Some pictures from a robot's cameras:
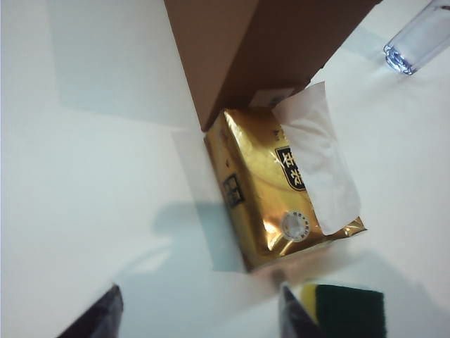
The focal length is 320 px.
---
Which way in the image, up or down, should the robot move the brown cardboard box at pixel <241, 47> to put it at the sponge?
down
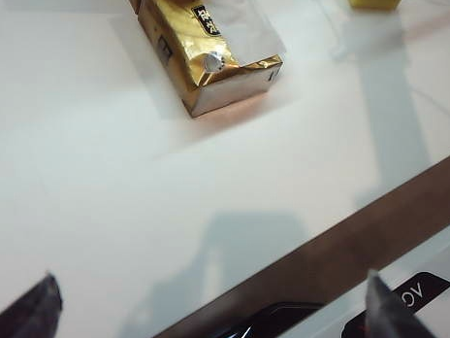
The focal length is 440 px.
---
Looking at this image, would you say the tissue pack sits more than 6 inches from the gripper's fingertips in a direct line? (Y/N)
Y
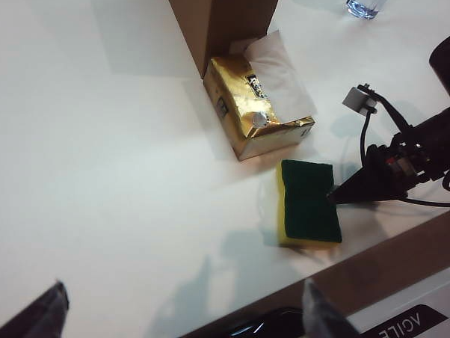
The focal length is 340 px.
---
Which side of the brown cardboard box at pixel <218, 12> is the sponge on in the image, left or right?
right
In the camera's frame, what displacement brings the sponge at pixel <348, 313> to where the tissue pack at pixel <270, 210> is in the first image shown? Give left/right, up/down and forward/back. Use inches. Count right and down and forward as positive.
(-2.6, -3.5, -0.7)
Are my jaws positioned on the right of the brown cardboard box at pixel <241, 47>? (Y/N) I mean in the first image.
N
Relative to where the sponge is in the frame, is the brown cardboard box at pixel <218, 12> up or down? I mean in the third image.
up
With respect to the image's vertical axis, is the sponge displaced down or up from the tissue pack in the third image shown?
down
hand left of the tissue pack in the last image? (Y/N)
Y
